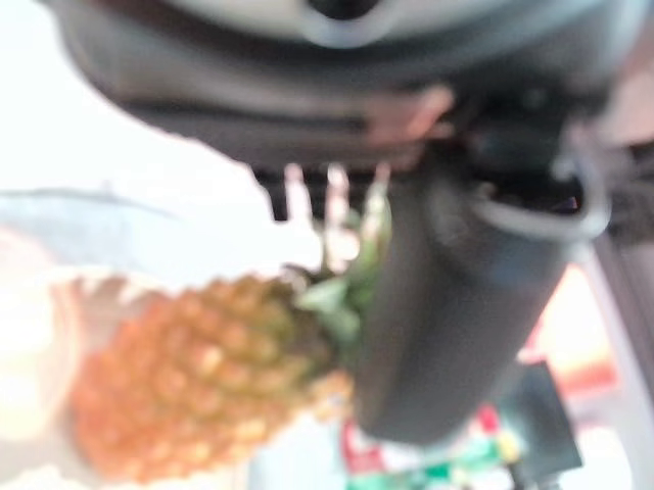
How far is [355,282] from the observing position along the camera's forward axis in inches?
4.98

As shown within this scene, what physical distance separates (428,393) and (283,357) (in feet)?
0.210

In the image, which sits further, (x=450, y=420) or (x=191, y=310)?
(x=191, y=310)

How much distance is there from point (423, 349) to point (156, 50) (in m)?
0.072

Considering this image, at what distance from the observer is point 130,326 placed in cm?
13.6

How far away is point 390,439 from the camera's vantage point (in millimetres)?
96

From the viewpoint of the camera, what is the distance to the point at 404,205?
6.3 centimetres

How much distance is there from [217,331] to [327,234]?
0.192ft

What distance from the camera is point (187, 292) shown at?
0.447 feet

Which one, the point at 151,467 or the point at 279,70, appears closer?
the point at 279,70

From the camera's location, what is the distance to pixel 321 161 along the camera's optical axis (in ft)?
0.221

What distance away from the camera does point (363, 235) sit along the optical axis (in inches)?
4.94

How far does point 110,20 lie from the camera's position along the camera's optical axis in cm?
4.0

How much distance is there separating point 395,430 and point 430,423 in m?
0.011

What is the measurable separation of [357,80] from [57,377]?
0.598 feet

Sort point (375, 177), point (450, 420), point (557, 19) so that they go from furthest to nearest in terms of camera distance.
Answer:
point (375, 177) → point (450, 420) → point (557, 19)

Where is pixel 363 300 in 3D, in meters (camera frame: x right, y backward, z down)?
(0.009, -0.127, 0.018)

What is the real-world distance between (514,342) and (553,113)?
4.1cm

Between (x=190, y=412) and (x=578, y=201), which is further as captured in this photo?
(x=190, y=412)

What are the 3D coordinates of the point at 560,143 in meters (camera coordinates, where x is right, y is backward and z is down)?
(0.035, -0.050, -0.018)

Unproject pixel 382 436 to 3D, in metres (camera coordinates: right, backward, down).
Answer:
(0.013, -0.096, 0.056)

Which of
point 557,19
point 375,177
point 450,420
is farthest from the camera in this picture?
point 375,177

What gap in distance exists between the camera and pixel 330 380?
0.122 meters
